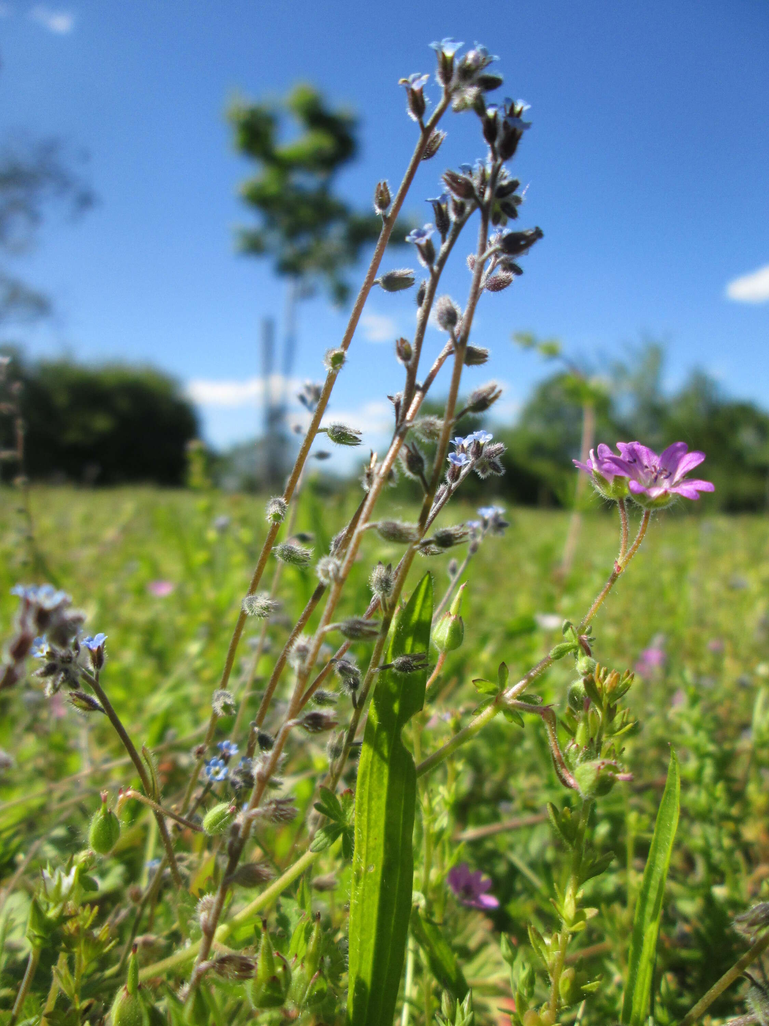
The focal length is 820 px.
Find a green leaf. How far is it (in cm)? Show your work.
Pixel: (439, 955)
Edge pixels: (412, 909), (462, 997)
Size in the image = √((462 − 412)² + (997 − 909)²) = 101 px
Physical size ≈ 1.1 cm
Depth = focal length × physical size ÷ size in the image = 820 × 1.1 ÷ 101 = 8.9 cm
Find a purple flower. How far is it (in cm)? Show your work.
Pixel: (659, 473)
Edge pixels: (608, 461), (713, 484)
Size in the image = √((713 − 608)² + (484 − 461)²) = 107 px
Physical size ≈ 1.1 cm
Depth = focal length × physical size ÷ size in the image = 820 × 1.1 ÷ 107 = 8.4 cm
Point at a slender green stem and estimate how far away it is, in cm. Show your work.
Pixel: (531, 674)
Edge pixels: (422, 775), (648, 512)
Size in the image = √((648 − 422)² + (775 − 512)²) = 347 px
Physical size ≈ 3.4 cm
Depth = focal length × physical size ÷ size in the image = 820 × 3.4 ÷ 347 = 8.0 cm
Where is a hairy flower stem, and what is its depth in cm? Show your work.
Pixel: (320, 409)
Edge pixels: (181, 810), (443, 96)
Size in the image = √((443 − 181)² + (810 − 96)²) = 761 px
Physical size ≈ 7.7 cm
Depth = focal length × physical size ÷ size in the image = 820 × 7.7 ÷ 761 = 8.3 cm
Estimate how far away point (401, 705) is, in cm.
8.0
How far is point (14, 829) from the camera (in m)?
0.121
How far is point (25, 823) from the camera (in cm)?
12.3
